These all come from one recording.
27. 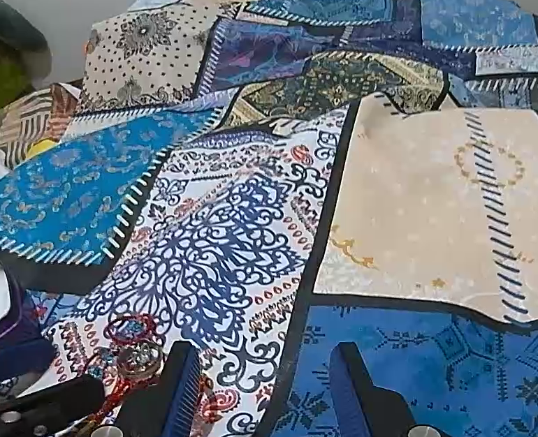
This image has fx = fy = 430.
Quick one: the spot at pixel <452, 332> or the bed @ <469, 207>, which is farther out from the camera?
The bed @ <469, 207>.
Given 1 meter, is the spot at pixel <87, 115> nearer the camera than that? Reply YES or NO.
YES.
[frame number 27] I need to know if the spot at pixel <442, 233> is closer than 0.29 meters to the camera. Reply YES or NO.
YES.
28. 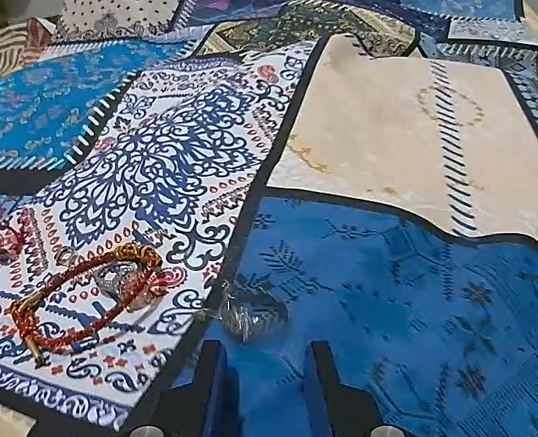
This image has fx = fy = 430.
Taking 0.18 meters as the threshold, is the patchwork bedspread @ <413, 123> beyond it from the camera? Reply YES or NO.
YES.
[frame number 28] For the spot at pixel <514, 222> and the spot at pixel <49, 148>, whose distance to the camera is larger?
The spot at pixel <49, 148>.
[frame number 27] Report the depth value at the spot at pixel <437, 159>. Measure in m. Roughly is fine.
Approximately 0.29 meters.
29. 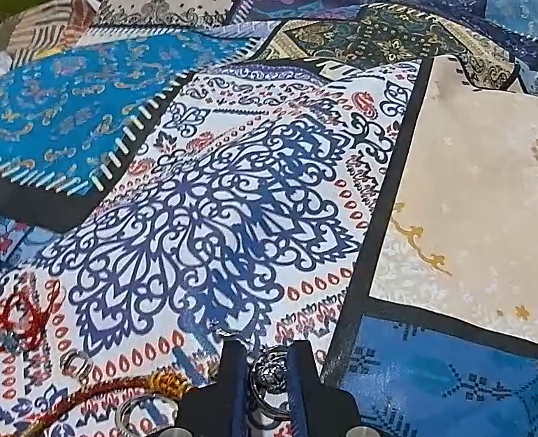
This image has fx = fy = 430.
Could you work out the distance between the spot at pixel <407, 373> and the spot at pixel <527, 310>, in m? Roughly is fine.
Approximately 0.06 meters.
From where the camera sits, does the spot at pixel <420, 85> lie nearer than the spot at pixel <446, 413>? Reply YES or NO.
NO.
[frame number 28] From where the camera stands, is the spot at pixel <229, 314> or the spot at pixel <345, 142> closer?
The spot at pixel <229, 314>.
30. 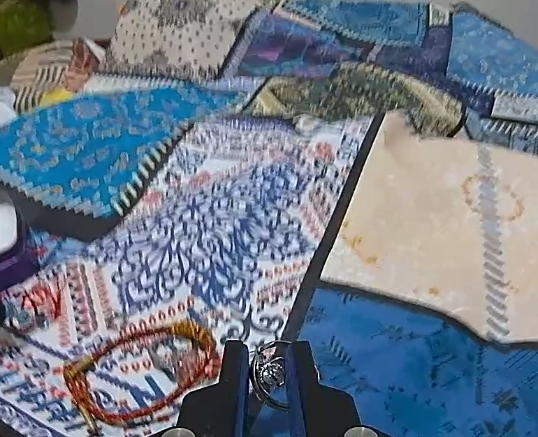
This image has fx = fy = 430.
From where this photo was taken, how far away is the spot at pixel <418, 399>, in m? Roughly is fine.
Approximately 0.16 meters.
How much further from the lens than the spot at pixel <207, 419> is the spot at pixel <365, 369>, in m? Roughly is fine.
Approximately 0.09 meters.
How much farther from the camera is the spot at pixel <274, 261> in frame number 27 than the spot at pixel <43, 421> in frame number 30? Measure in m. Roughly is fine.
0.08 meters.
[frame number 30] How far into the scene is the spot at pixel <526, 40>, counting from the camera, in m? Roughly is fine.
Approximately 1.24 meters.
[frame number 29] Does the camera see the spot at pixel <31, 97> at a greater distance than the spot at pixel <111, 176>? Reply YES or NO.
YES.
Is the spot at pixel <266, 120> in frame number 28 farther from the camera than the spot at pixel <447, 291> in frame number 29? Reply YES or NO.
YES.
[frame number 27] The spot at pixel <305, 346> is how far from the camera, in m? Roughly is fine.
Approximately 0.18 meters.
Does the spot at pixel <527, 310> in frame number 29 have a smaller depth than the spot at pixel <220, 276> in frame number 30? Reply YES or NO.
YES.
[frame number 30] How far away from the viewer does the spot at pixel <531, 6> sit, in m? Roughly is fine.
Approximately 1.15 meters.
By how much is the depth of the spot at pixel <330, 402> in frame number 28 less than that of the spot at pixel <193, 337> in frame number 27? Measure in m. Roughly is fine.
0.10 meters.
